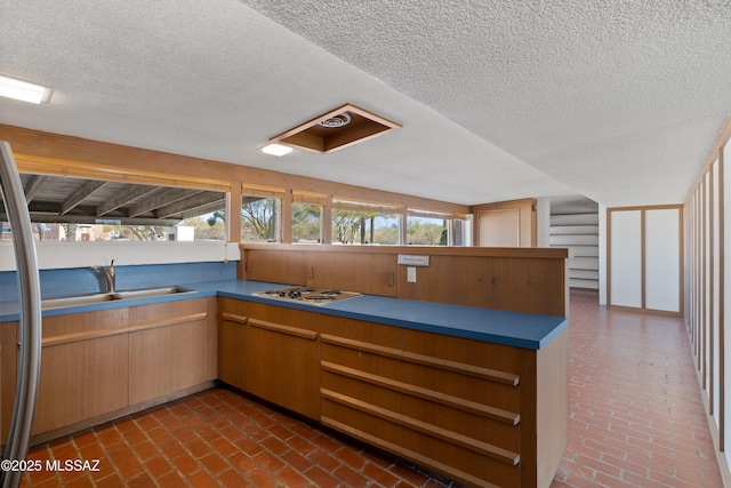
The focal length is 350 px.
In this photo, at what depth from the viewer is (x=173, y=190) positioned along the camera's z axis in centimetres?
369

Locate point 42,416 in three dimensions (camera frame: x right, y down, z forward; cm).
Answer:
(-206, 110, 221)

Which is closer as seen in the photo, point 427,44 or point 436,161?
point 427,44

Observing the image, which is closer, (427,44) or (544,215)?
(427,44)

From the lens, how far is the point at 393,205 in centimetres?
661

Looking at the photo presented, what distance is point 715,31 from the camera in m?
1.02

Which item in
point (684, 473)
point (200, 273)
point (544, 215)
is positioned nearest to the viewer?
point (684, 473)

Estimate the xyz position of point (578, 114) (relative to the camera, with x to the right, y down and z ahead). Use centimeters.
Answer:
(109, -66, 177)

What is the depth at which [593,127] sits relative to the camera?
1966mm

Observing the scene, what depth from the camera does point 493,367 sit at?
160 cm

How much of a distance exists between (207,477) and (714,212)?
137 inches

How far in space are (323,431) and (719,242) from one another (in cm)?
273

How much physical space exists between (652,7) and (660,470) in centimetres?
231

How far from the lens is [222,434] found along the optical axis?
2.32 m

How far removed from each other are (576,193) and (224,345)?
23.5 ft

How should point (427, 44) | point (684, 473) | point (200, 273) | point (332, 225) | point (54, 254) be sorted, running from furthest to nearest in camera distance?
point (332, 225)
point (200, 273)
point (54, 254)
point (684, 473)
point (427, 44)

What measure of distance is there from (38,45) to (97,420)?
236cm

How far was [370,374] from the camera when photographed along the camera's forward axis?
6.61 ft

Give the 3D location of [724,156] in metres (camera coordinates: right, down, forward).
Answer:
(2.03, -0.50, 1.96)

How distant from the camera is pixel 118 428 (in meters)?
2.43

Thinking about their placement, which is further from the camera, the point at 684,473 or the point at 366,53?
the point at 684,473

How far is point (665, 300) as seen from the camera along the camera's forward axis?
19.5ft

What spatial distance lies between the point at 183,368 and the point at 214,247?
4.41ft
